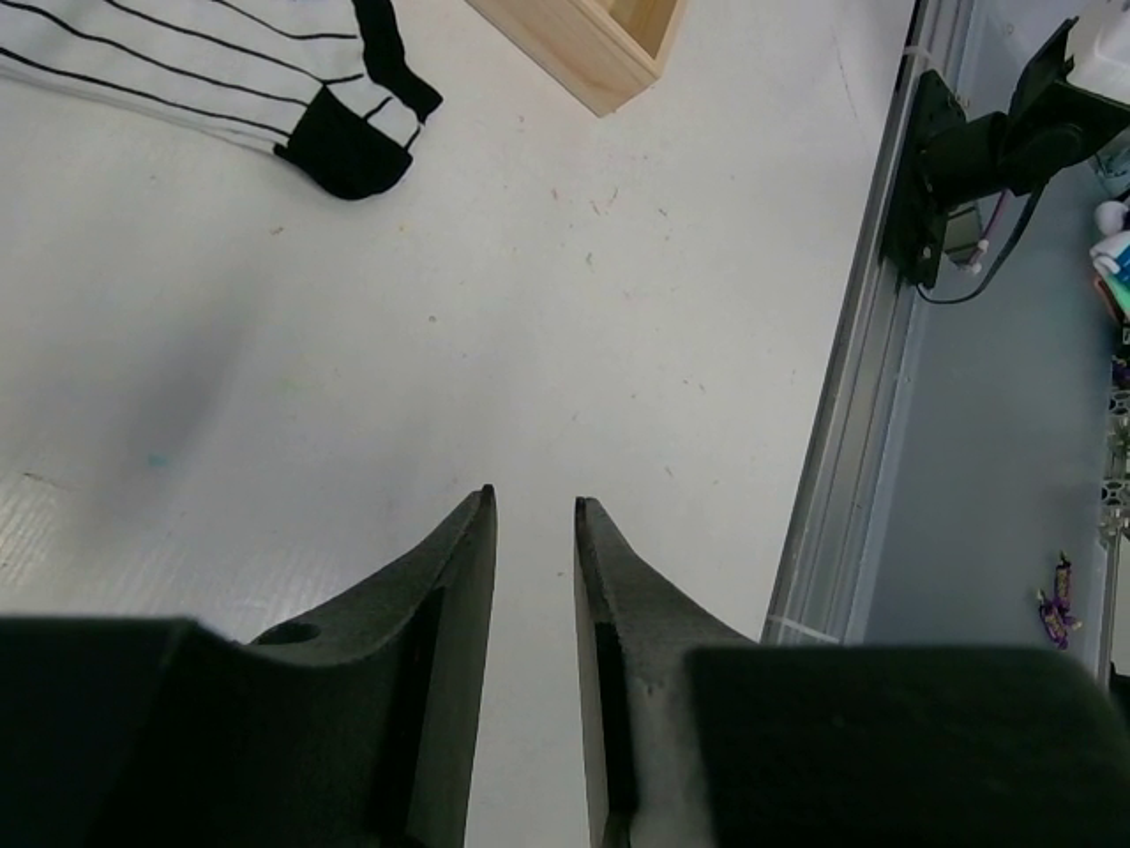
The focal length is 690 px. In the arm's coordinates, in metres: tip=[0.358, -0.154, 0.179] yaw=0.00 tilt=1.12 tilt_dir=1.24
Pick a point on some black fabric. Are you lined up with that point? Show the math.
Black fabric: at (346, 158)
Spot straight below the gripper: (327, 512)
Error right in the picture ≈ -0.006 m, ignoring height (the point only appears right of the landing spot because of the viewpoint)
Error up in the picture ≈ 0.149 m
Picture right, in the arm's axes = (cos(yaw), sin(yaw)) = (cos(0.00), sin(0.00)) = (1.000, 0.000)
Picture up, in the arm's axes = (-sin(yaw), cos(yaw)) = (0.000, 1.000)
Move = error right × picture right + error up × picture up = -0.006 × (1.000, 0.000) + 0.149 × (0.000, 1.000) = (-0.006, 0.149) m
Goal = tip + move = (0.358, -0.154) + (-0.006, 0.149) = (0.352, -0.005) m
Distance to move = √((-0.006)² + 0.149²) = 0.149 m
Lined up (within 0.02 m)? 0.149 ≥ 0.02, so no
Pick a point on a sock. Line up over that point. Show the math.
Sock: at (308, 83)
Spot straight below the gripper: (327, 512)
Error right in the picture ≈ -0.023 m
Error up in the picture ≈ 0.179 m
Picture right, in the arm's axes = (cos(yaw), sin(yaw)) = (cos(0.00), sin(0.00)) = (1.000, 0.000)
Picture up, in the arm's axes = (-sin(yaw), cos(yaw)) = (0.000, 1.000)
Move = error right × picture right + error up × picture up = -0.023 × (1.000, 0.000) + 0.179 × (0.000, 1.000) = (-0.023, 0.179) m
Goal = tip + move = (0.358, -0.154) + (-0.023, 0.179) = (0.335, 0.025) m
Distance to move = √((-0.023)² + 0.179²) = 0.180 m
Already lined up (within 0.02 m)? 0.180 ≥ 0.02, so no
